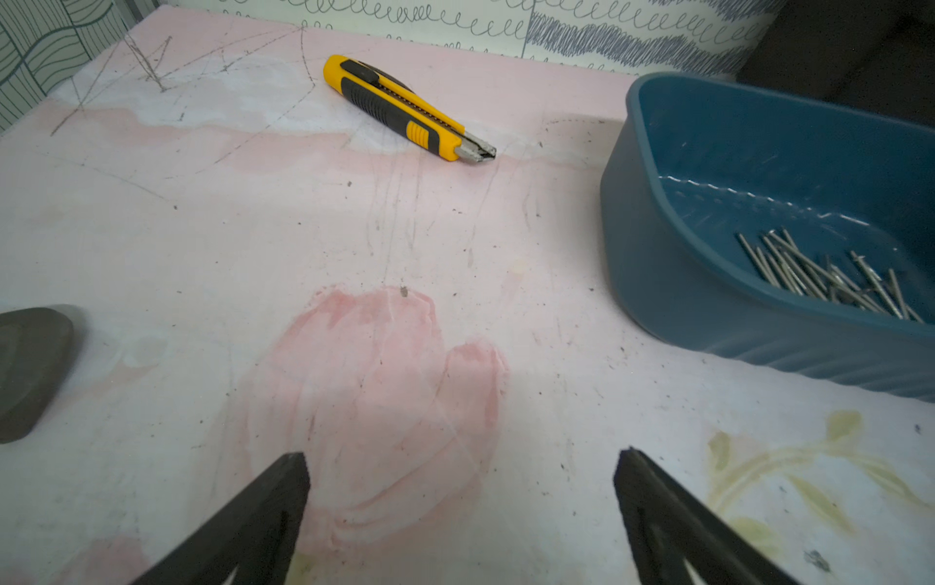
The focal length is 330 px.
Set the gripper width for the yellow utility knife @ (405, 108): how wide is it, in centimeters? 3.0 cm
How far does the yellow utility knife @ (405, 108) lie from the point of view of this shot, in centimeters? 23.3 cm
